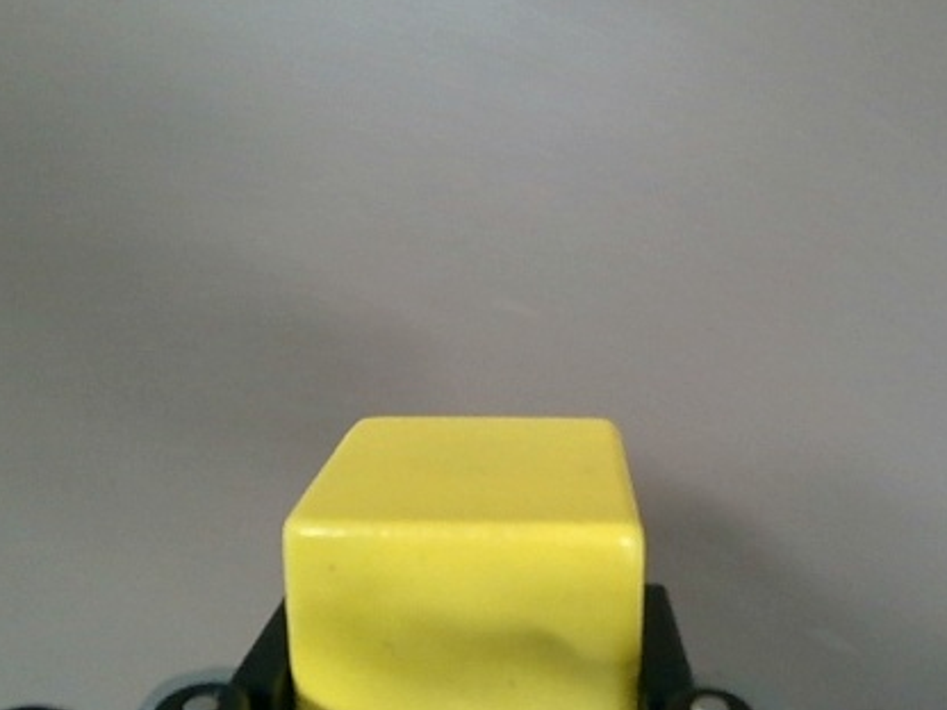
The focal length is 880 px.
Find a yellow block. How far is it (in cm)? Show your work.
Location: (463, 554)
Opposite edges: (290, 628), (640, 628)
Size in the image = 640 - 290 = 350 px
Actual size: about 4.9 cm
Distance from the camera = focal length * actual size / size in the image = 880 * 4.9 / 350 = 12.3 cm
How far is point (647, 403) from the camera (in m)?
0.25
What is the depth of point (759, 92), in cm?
24.4
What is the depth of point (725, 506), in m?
0.25
